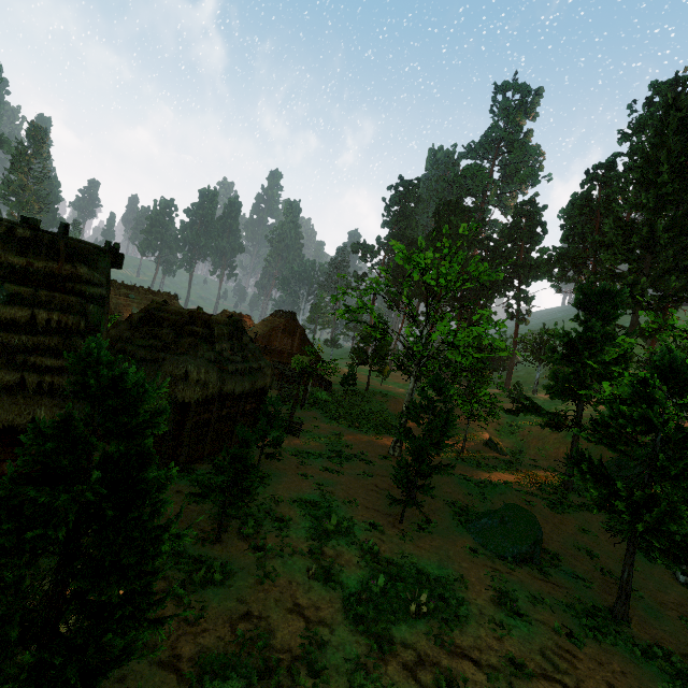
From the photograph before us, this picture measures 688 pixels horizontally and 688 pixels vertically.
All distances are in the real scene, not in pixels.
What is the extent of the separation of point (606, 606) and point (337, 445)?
14167 mm

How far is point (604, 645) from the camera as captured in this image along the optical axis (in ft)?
32.3

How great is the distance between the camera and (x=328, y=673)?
24.2 feet

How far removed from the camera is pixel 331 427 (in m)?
25.0

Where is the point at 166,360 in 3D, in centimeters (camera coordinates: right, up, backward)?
(-723, -68, -1398)

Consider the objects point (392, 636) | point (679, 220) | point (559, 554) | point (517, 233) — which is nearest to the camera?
point (392, 636)

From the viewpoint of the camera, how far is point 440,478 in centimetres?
1948

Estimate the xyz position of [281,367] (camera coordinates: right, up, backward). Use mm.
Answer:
(-6484, -2383, -35469)

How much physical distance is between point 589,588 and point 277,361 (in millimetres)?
30931

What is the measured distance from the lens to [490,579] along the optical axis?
11.8 metres

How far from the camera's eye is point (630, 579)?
1098cm

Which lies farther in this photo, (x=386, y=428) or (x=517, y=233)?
(x=517, y=233)

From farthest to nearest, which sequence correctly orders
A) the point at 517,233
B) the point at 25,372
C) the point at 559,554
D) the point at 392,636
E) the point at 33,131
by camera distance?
the point at 33,131
the point at 517,233
the point at 559,554
the point at 392,636
the point at 25,372

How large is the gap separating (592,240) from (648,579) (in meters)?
37.6

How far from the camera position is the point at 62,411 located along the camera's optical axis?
8.23 m

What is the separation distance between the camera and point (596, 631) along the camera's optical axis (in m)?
10.3

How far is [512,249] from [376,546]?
51.4 meters

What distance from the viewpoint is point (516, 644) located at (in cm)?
920

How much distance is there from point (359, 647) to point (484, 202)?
7683 cm

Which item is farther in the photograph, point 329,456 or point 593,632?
point 329,456

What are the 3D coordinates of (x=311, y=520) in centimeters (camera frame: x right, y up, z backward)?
(-123, -665, -1295)

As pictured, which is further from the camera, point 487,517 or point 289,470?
point 289,470

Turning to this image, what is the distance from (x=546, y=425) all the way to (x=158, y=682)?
86.7ft
